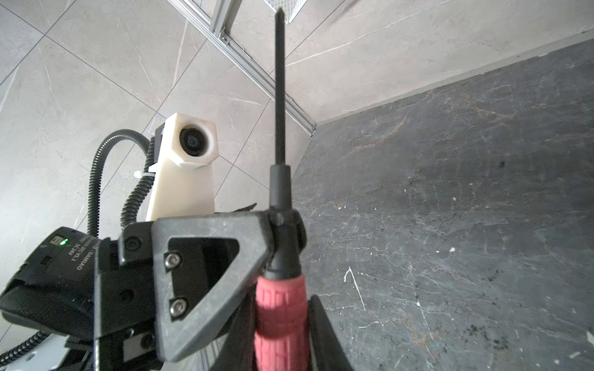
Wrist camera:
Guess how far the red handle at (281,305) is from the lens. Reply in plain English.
Looks like 0.071 m.

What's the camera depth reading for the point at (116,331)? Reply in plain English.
Estimated at 0.097 m.

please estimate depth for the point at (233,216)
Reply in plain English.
About 0.079 m from the camera.

